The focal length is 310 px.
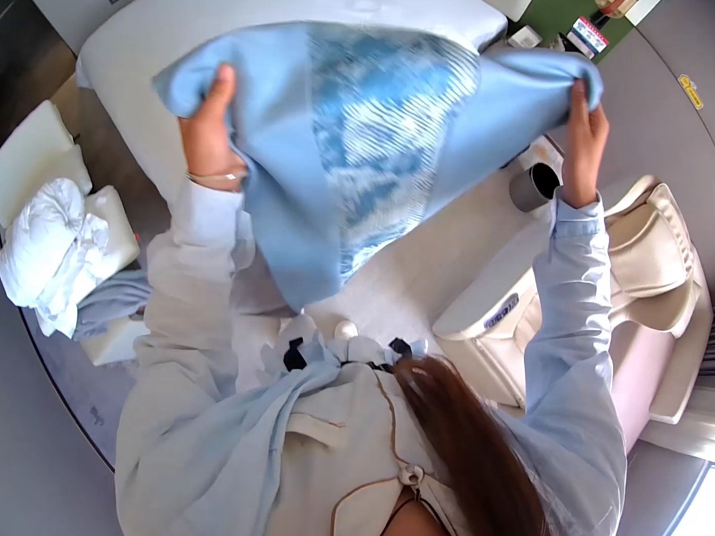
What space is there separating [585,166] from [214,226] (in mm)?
382

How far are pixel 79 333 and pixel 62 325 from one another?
97mm

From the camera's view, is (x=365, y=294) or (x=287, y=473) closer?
(x=287, y=473)

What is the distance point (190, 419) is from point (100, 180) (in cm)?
203.5

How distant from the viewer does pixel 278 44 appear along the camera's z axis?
20.0 centimetres

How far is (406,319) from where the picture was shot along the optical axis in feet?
4.668

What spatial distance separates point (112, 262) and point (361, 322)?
3.643ft

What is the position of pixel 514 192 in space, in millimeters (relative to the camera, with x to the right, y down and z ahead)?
(848, -406, 1496)

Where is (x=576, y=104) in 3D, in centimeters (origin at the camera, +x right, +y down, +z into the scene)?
(24.1, -17.6, 24.2)

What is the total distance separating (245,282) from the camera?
37.84 inches

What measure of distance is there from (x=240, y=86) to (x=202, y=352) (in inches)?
10.24

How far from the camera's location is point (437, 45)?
0.204m

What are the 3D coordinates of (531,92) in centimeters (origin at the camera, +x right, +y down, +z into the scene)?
(17.7, -17.4, 24.0)

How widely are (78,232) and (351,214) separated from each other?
3.815ft

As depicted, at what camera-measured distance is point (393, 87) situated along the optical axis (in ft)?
0.715

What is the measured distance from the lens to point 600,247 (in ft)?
0.894

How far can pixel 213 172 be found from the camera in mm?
239

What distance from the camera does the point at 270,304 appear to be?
990mm

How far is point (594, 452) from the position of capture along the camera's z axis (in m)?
0.174
